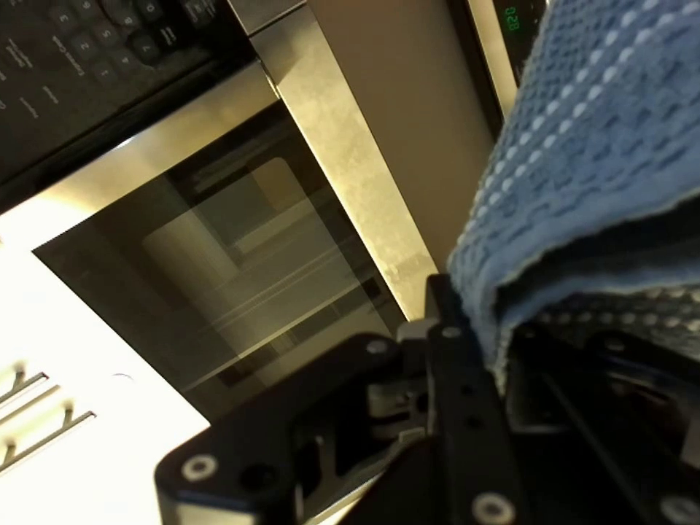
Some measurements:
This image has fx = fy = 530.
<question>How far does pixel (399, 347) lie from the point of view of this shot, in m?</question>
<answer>The distance between the lens and pixel (399, 347) is 0.12 m.</answer>
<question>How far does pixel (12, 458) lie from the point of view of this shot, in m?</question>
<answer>The distance between the lens and pixel (12, 458) is 0.62 m.</answer>
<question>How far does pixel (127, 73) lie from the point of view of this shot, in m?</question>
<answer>The distance between the lens and pixel (127, 73) is 0.43 m.</answer>
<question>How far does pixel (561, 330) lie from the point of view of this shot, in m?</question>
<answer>The distance between the lens and pixel (561, 330) is 0.15 m.</answer>
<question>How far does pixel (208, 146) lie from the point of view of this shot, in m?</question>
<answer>The distance between the lens and pixel (208, 146) is 0.48 m.</answer>
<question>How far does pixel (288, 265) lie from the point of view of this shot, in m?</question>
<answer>The distance between the lens and pixel (288, 265) is 0.56 m.</answer>
